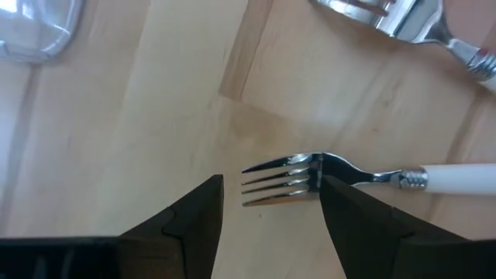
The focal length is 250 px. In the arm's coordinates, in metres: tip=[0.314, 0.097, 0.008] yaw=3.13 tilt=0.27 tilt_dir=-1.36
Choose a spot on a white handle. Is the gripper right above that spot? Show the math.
White handle: pixel (460, 179)
Where the gripper would land: (272, 176)
Error right in the image ≈ 0.088 m
Error up in the image ≈ 0.000 m
Image right, in the arm's axes = (cos(yaw), sin(yaw)) = (cos(3.13), sin(3.13)) = (-1.000, 0.012)
Image up, in the arm's axes = (-sin(yaw), cos(yaw)) = (-0.012, -1.000)
Move = error right × image right + error up × image up = 0.088 × (-1.000, 0.012) + 0.000 × (-0.012, -1.000) = (-0.088, 0.001) m
New position = tip + move = (0.314, 0.097) + (-0.088, 0.001) = (0.226, 0.098) m
Length of the move = √((-0.088)² + 0.001²) = 0.088 m
Lined up (within 0.02 m)? 0.088 ≥ 0.02, so no
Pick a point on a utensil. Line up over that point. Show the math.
Utensil: pixel (408, 19)
Where the gripper would land: (272, 176)
Error right in the image ≈ 0.056 m
Error up in the image ≈ 0.070 m
Image right, in the arm's axes = (cos(yaw), sin(yaw)) = (cos(3.13), sin(3.13)) = (-1.000, 0.012)
Image up, in the arm's axes = (-sin(yaw), cos(yaw)) = (-0.012, -1.000)
Move = error right × image right + error up × image up = 0.056 × (-1.000, 0.012) + 0.070 × (-0.012, -1.000) = (-0.057, -0.069) m
New position = tip + move = (0.314, 0.097) + (-0.057, -0.069) = (0.257, 0.028) m
Length of the move = √((-0.057)² + (-0.069)²) = 0.089 m
Lined up before the move (within 0.02 m)? 0.089 ≥ 0.02, so no
